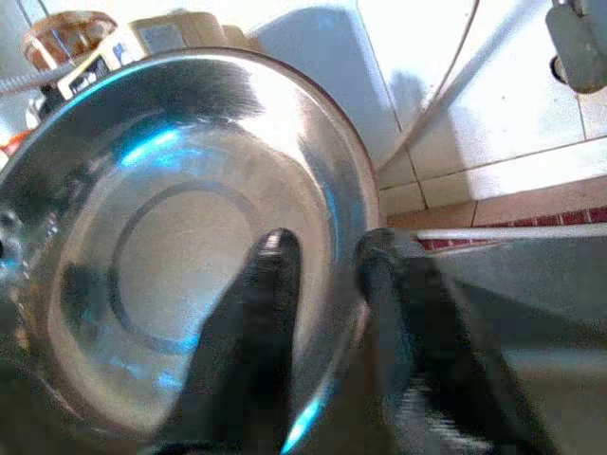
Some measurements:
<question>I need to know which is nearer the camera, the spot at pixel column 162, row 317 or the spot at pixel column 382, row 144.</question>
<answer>spot at pixel column 162, row 317</answer>
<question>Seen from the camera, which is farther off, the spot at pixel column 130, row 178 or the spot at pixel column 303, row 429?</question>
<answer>spot at pixel column 130, row 178</answer>
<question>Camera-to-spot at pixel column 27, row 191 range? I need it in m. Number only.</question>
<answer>0.180</answer>
